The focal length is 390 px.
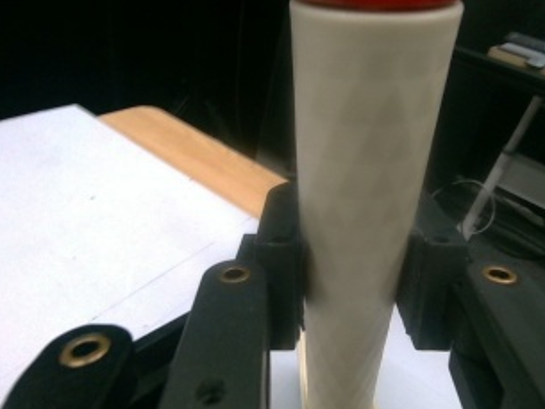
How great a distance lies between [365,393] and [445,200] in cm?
164.5

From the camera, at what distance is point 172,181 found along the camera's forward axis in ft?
1.27

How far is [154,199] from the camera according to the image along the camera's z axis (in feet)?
1.19

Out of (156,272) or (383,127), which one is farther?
(156,272)

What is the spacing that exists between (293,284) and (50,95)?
53.04 inches

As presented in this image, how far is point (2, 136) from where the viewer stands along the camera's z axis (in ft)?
1.33

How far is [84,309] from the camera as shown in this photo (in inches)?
10.25

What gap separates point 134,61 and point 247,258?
4.714 feet

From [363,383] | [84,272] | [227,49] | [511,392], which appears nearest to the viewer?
[511,392]

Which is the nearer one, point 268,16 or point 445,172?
point 268,16

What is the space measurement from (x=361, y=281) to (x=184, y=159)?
0.39 metres

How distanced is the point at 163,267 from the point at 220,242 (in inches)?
1.99

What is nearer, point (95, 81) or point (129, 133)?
point (129, 133)

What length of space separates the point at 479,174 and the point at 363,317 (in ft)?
5.23

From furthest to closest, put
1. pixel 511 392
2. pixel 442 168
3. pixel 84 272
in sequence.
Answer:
pixel 442 168 → pixel 84 272 → pixel 511 392

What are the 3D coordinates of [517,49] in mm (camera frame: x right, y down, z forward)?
(633, -404, 938)

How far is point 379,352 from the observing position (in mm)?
100

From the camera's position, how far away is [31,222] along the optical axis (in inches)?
12.48

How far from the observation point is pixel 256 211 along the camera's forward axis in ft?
1.28

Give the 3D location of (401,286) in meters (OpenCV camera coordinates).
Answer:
(0.029, 0.018, 0.085)

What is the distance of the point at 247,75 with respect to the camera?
132.5 cm

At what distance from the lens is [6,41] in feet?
3.48

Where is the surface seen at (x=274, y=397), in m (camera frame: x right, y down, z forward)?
(0.001, 0.112, 0.226)
